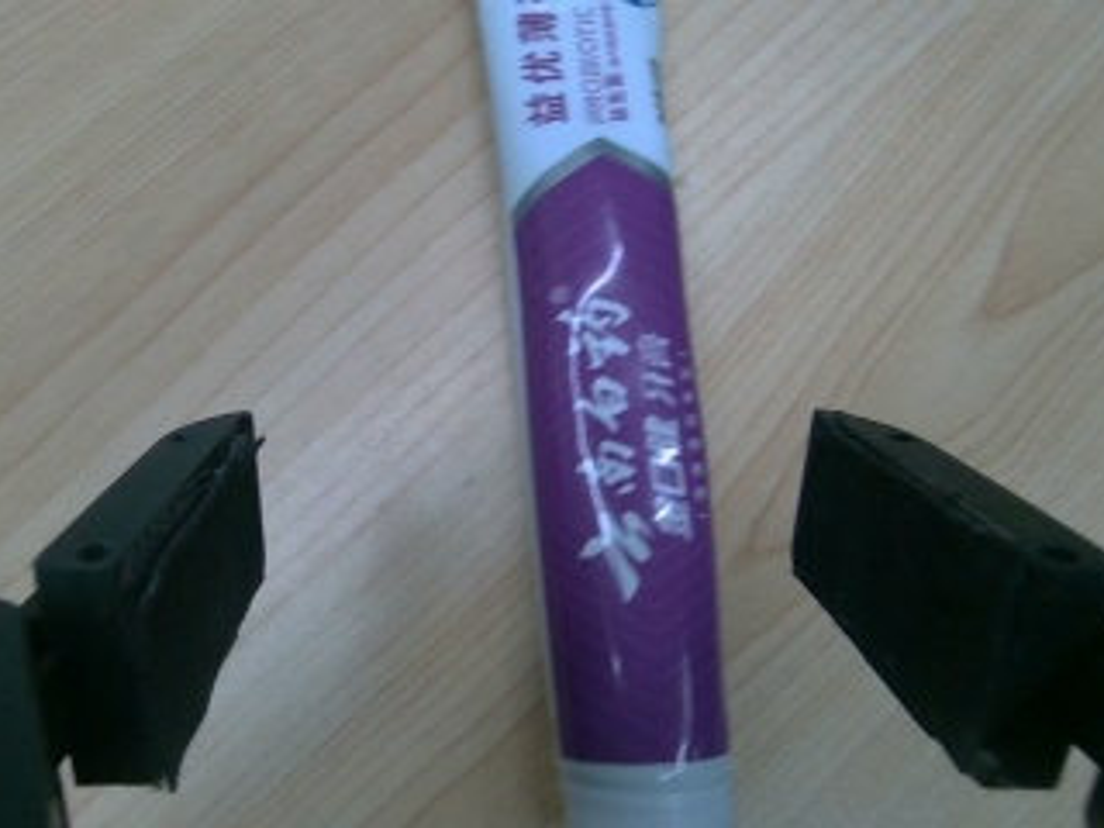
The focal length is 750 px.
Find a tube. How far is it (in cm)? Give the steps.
Position in the image: (615, 450)
Edge pixels: (529, 422), (697, 403)
Size in the image = sqrt((697 - 529)**2 + (422 - 403)**2) = 169 px
Physical size ~ 3.1 cm
Distance from the camera = focal length * physical size / size in the image = 750 * 3.1 / 169 = 13.8 cm
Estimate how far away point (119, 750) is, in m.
0.068
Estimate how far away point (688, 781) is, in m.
0.125
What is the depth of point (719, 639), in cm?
13.3
